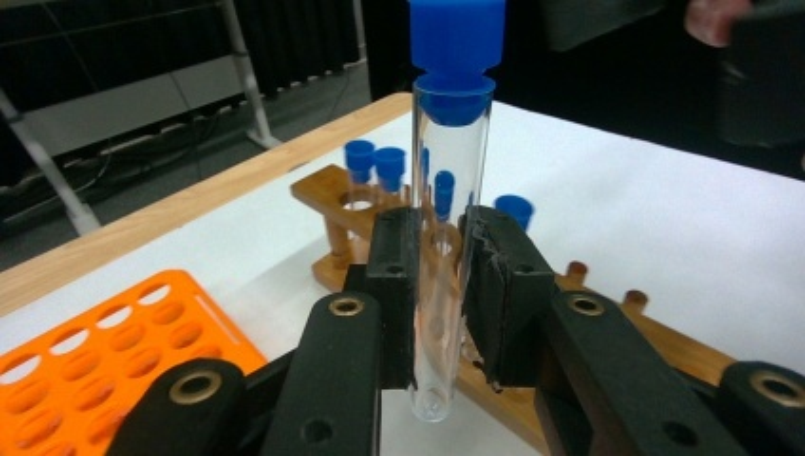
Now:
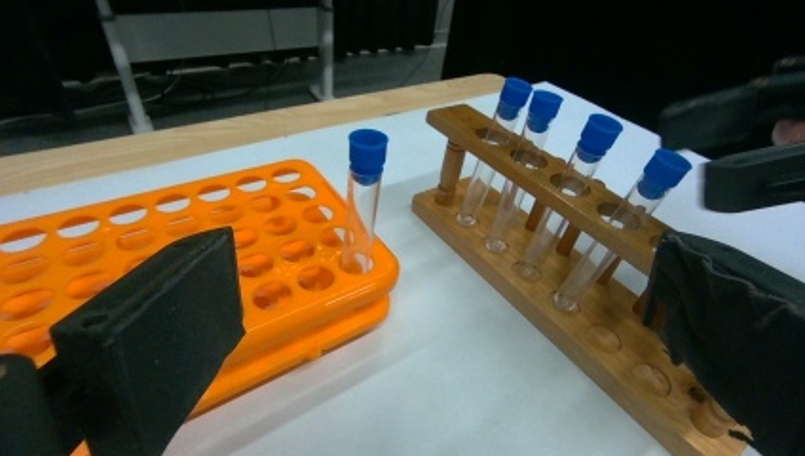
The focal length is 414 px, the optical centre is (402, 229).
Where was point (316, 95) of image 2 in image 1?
[255, 140]
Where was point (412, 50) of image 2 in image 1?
[342, 70]
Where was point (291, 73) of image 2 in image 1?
[226, 122]
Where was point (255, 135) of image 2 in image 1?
[154, 230]
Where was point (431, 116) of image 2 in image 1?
[296, 189]
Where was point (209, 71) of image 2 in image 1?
[142, 141]
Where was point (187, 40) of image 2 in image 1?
[106, 120]
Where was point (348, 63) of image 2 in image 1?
[281, 99]
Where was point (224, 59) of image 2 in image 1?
[153, 127]
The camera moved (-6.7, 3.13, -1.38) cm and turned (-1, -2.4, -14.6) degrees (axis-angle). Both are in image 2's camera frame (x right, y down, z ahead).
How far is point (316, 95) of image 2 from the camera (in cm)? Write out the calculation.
In image 1: (255, 140)
Lens distortion: small
Corrected for the turn = (255, 140) rotated by (1, 2.4, 14.6) degrees = (301, 102)
Parallax in x = 301 − 316 = -15 px
Pixels from centre = 301 − 402 = -101 px
Depth = (focal length × move right − pixels from centre × move ahead) ÷ parallax = (414 × (-6.7) − (-101) × (-1.38)) ÷ (-15) = (-2773.8 − 139.38) ÷ (-15) = -2913.18 ÷ (-15) = 194.2 cm
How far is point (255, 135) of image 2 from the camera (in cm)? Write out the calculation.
In image 1: (154, 230)
Lens distortion: small
Corrected for the turn = (154, 230) rotated by (1, 2.4, 14.6) degrees = (185, 164)
Parallax in x = 185 − 255 = -70 px
Pixels from centre = 185 − 402 = -217 px
Depth = (focal length × move right − pixels from centre × move ahead) ÷ parallax = (414 × (-6.7) − (-217) × (-1.38)) ÷ (-70) = (-2773.8 − 299.46) ÷ (-70) = -3073.26 ÷ (-70) = 43.9 cm
